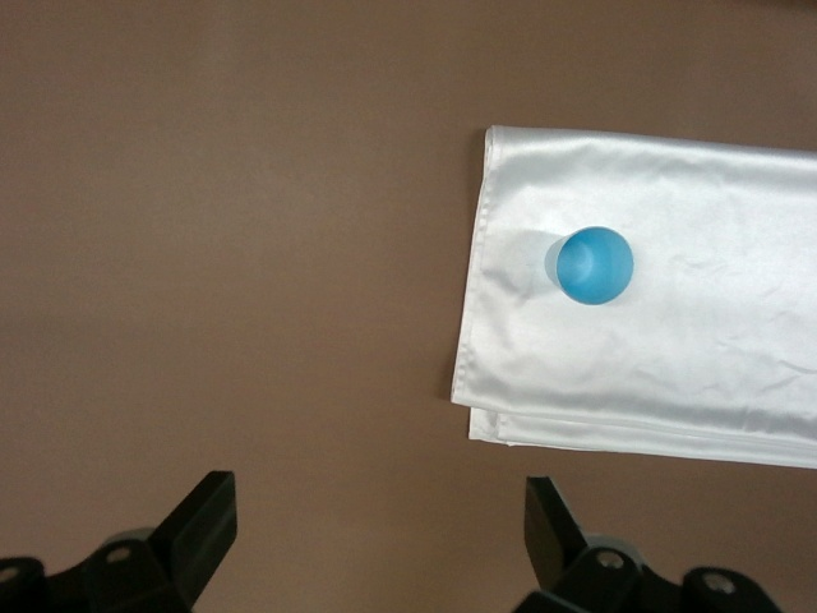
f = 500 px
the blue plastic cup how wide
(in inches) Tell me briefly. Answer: The blue plastic cup is approximately 2.9 inches in width.
